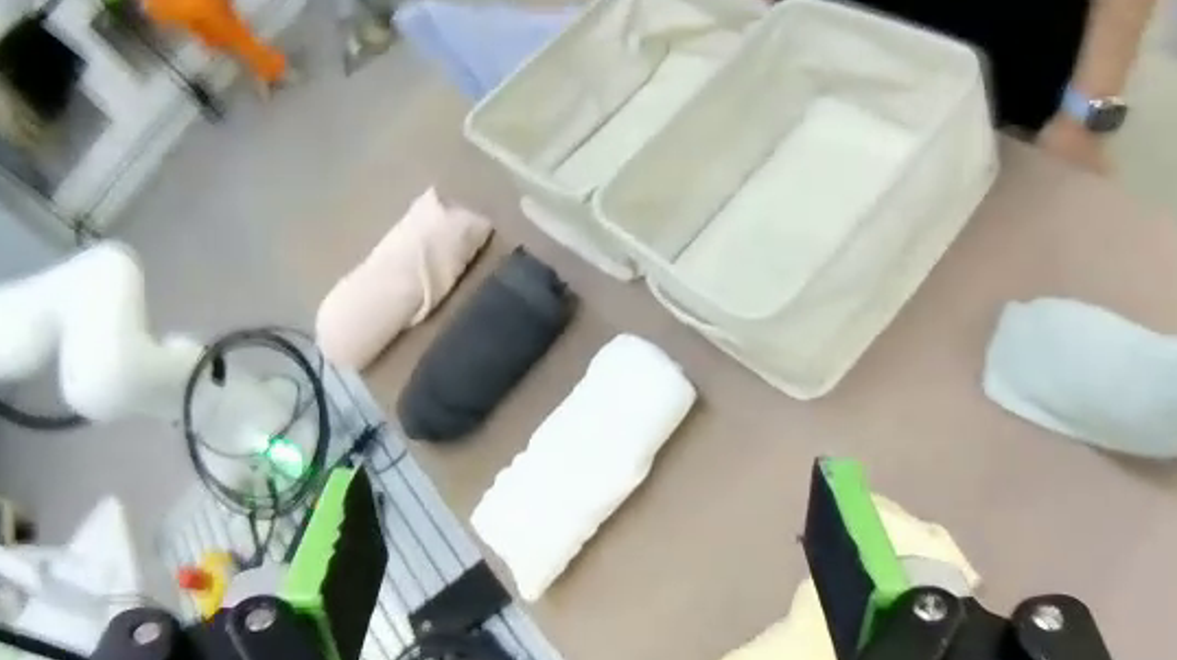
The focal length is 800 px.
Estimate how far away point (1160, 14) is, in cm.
164.1
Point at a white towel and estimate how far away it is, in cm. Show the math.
Position in the image: (587, 457)
Opposite edges: (502, 560), (668, 357)
Span in pixels = √((668 − 502)² + (560 − 357)²) = 262 px
True span ≈ 21.1 cm
Distance from the camera = focal length × true span ÷ span in pixels = 800 × 21.1 ÷ 262 = 64.4 cm
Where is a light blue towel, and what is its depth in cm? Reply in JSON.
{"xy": [1077, 370], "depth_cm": 44.3}
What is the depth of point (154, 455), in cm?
250.7
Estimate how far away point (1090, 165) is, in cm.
64.7
